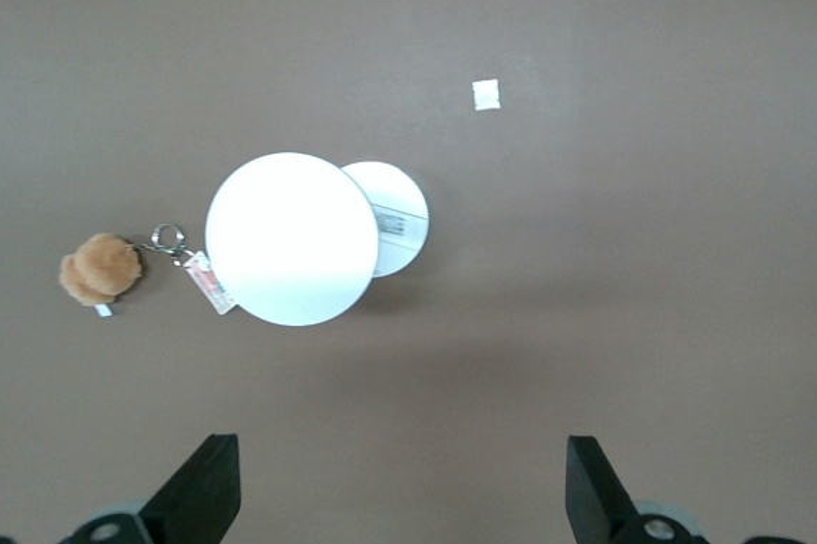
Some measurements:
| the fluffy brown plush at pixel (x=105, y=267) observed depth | 0.569 metres |
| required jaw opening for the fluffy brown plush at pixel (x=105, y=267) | 0.080 metres |
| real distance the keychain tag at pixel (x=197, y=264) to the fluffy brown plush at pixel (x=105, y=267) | 0.088 metres |
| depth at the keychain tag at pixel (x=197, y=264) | 0.604 metres |
